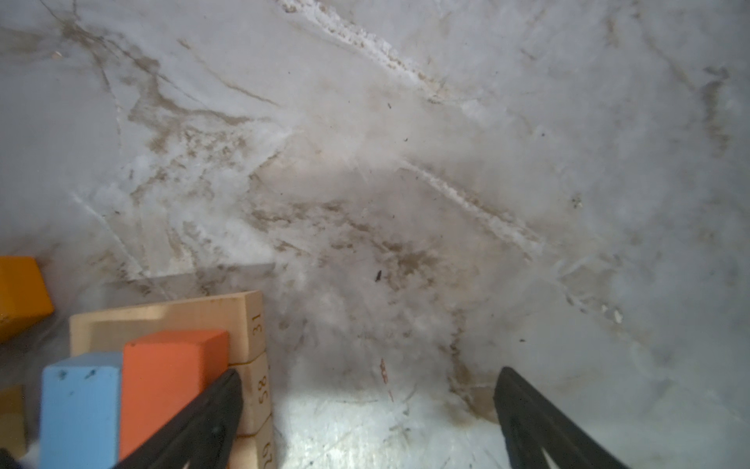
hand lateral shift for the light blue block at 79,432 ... 0.098 metres left
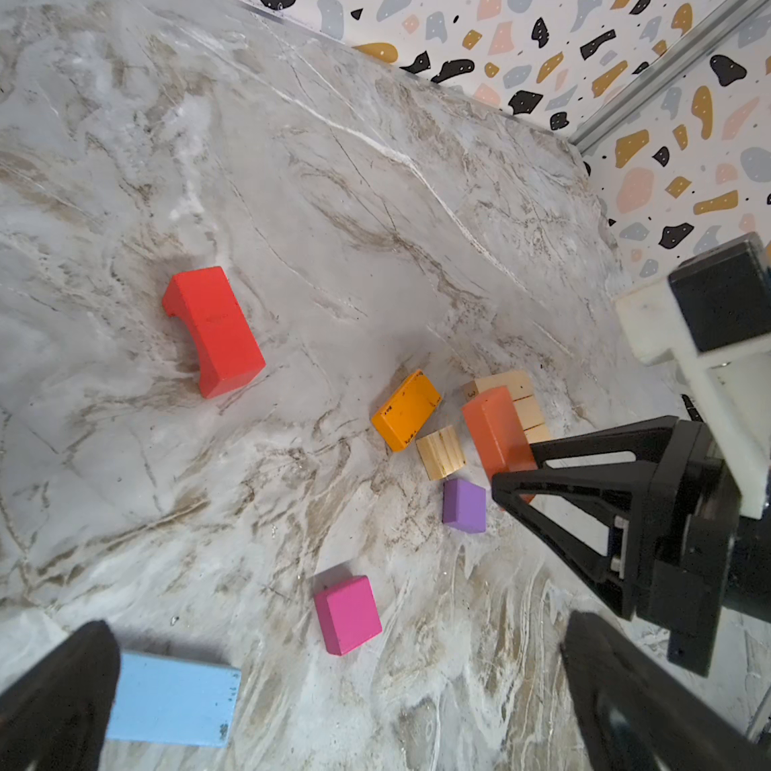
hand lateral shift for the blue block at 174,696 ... 0.073 metres left
